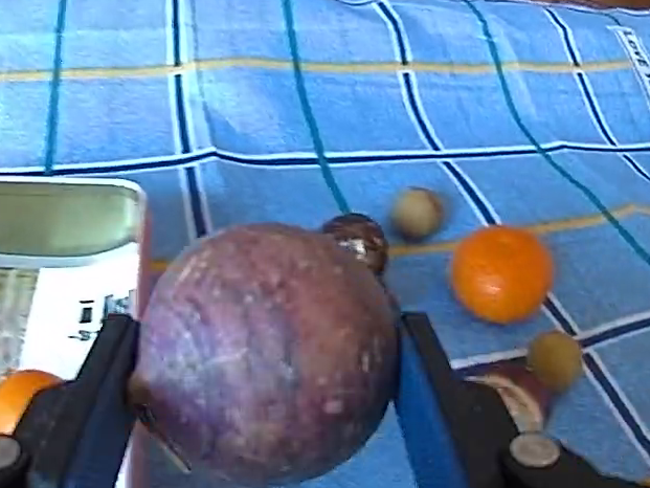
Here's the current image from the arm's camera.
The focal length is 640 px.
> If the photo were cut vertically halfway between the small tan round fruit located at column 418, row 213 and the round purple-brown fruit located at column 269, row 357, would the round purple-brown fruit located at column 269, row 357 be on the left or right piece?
left
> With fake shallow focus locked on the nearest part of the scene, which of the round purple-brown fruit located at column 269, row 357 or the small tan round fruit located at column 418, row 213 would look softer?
the small tan round fruit
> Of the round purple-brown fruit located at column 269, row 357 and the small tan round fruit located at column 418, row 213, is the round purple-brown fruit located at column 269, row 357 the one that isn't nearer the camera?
no
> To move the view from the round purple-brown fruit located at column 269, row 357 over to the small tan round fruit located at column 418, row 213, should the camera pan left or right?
right
